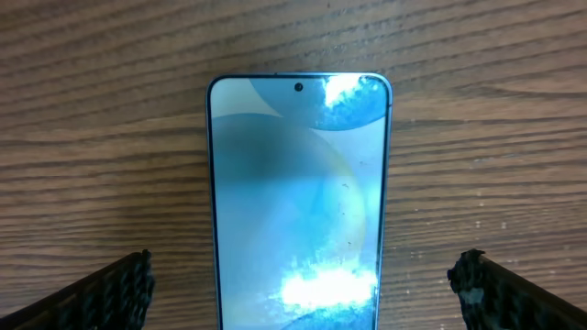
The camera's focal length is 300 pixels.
The alignment correction needed for the phone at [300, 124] in the tool frame is 0.3 cm to the right and 3.4 cm up.
